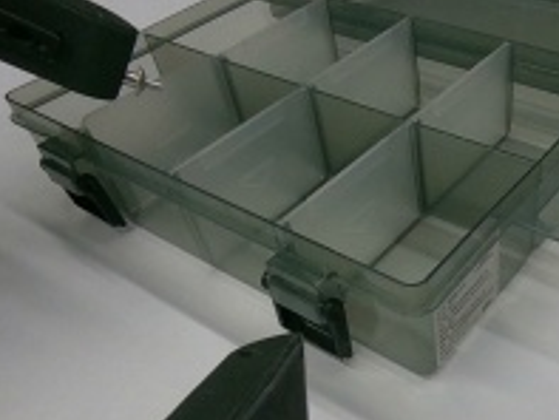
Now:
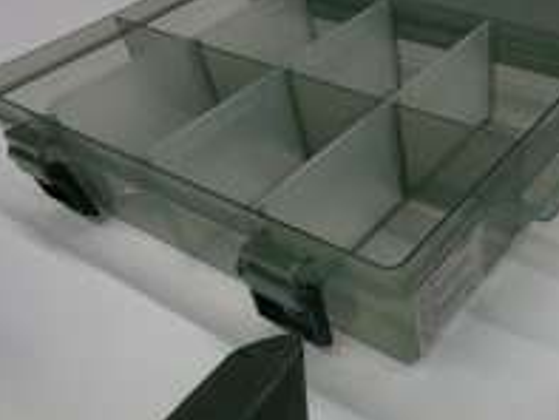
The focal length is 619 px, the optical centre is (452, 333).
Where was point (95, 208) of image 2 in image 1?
[122, 219]
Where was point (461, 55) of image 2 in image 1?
[480, 75]
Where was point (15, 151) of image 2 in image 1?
[47, 163]
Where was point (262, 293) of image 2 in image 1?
[285, 306]
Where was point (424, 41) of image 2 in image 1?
[445, 61]
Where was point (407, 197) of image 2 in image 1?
[425, 213]
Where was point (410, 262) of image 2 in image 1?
[432, 280]
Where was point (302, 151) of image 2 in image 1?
[324, 168]
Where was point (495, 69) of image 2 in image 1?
[513, 89]
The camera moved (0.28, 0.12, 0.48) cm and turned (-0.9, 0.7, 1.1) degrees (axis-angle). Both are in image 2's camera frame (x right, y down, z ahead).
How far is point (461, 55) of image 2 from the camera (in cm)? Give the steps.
Match in image 1: (480, 75)
Lens distortion: small
Without the rotation = (480, 75) rotated by (0.9, -0.7, -1.1) degrees = (468, 63)
Disparity in y = 63 − 55 = 8 px, too small to triangulate
Depth ≈ 22.1 cm
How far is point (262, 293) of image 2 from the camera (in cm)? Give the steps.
Match in image 1: (285, 306)
Lens distortion: small
Without the rotation = (285, 306) rotated by (0.9, -0.7, -1.1) degrees = (276, 299)
Disparity in x = 276 − 262 = 14 px
Pixels from centre = 276 − 452 = -176 px
Depth = (focal length × move right − pixels from centre × move ahead) / disparity = (619 × 0.28 − (-176) × 0.48) / 14 = (173.32 − (-84.48)) / 14 = 257.8 / 14 = 18.4 cm
